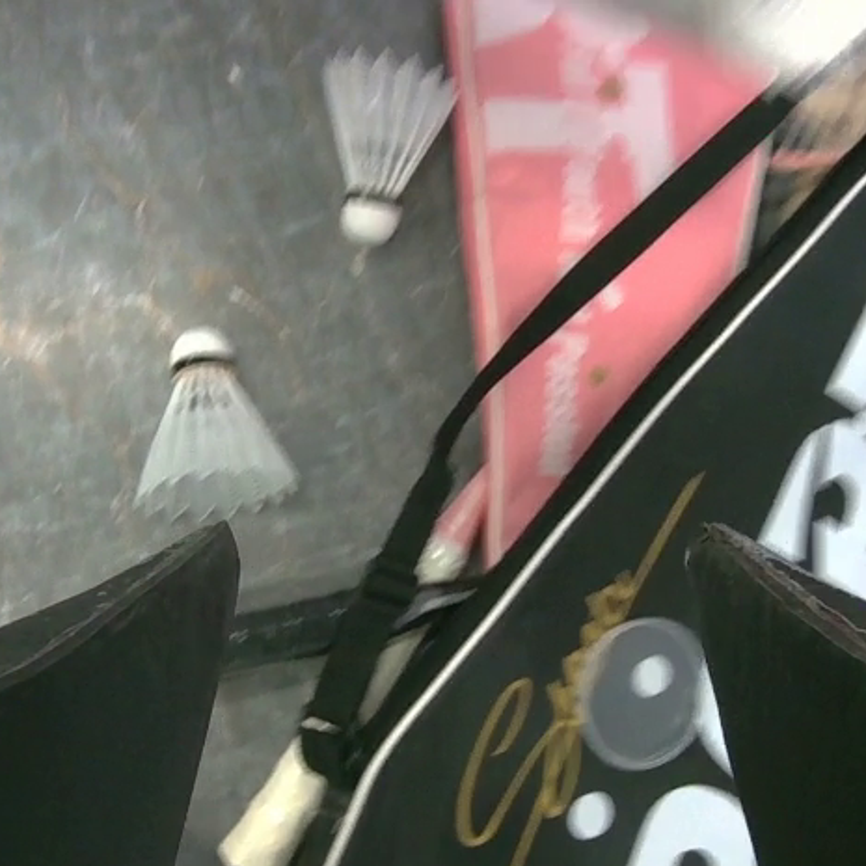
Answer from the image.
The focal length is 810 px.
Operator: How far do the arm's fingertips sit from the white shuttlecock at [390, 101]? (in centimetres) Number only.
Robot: 27.6
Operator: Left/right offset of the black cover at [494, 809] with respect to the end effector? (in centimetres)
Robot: right: 1.1
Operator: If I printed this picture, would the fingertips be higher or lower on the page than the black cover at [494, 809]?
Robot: Higher
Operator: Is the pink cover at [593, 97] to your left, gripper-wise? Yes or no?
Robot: No
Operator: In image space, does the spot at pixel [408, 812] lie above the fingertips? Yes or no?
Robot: No
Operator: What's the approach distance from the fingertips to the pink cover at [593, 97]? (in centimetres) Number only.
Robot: 30.6
